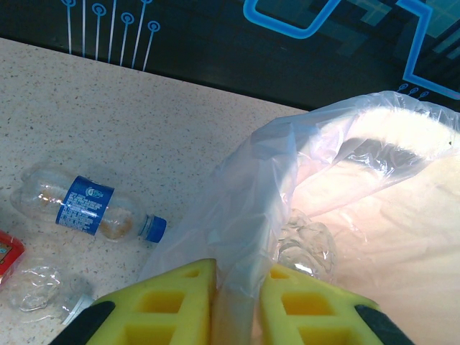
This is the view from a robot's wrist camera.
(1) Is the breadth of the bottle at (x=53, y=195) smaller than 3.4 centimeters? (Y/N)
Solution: N
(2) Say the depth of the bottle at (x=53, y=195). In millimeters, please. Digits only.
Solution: 288
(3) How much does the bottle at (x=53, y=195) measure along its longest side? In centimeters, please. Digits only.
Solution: 15.6
